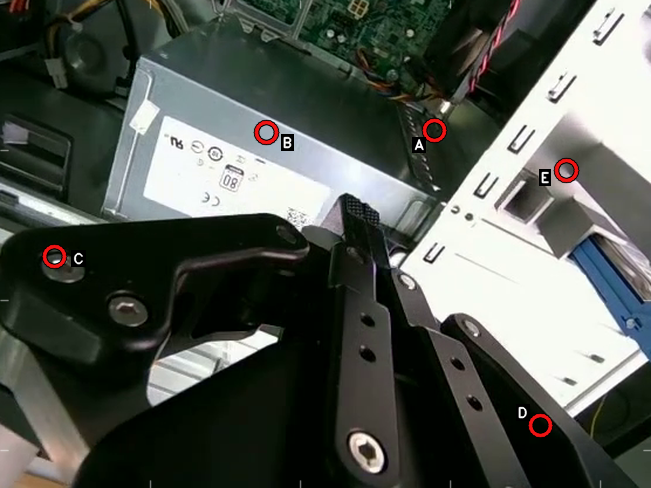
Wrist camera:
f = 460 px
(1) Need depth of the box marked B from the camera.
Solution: About 7.8 in.
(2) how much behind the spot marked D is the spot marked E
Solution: About 10.4 in.
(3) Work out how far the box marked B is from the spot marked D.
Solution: About 5.9 in.
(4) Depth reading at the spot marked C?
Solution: About 2.9 in.
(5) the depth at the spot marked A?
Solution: About 11.7 in.
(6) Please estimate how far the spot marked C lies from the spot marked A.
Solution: About 10.2 in.
